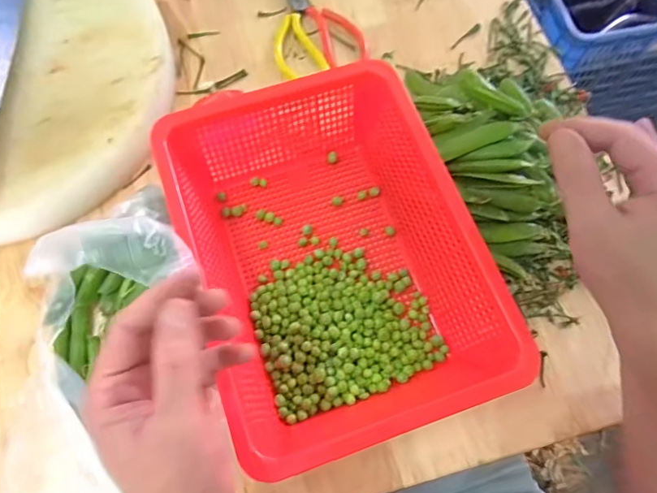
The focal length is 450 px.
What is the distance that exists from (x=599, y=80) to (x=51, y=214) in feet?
4.521

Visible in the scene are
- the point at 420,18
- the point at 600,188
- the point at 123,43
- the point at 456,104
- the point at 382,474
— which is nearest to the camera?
the point at 600,188

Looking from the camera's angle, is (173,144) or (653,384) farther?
(173,144)

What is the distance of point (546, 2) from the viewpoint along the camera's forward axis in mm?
1171

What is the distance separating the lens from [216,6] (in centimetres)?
54.9

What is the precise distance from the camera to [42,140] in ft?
1.381

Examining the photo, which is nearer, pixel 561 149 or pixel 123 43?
pixel 561 149

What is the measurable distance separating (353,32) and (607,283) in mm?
385

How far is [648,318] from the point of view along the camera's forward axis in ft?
0.933

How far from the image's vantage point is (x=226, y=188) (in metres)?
0.450

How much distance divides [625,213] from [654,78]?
1.329 metres

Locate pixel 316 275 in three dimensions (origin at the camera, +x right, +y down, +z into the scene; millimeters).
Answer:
(-11, 27, 414)

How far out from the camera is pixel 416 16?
1.835ft

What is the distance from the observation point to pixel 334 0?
566mm

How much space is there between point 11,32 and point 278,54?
276mm

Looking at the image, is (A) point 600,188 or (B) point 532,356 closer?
(A) point 600,188

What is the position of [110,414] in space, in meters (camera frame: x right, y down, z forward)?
(-0.112, 0.086, 0.225)

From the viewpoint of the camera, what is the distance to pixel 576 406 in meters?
0.393

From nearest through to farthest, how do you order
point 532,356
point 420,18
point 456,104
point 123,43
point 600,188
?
point 600,188
point 532,356
point 456,104
point 123,43
point 420,18

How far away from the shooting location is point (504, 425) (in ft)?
1.260

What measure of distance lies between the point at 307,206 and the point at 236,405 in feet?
0.705

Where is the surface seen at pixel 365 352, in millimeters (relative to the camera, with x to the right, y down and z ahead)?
(31, 92, 386)

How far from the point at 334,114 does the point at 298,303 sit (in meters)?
0.185
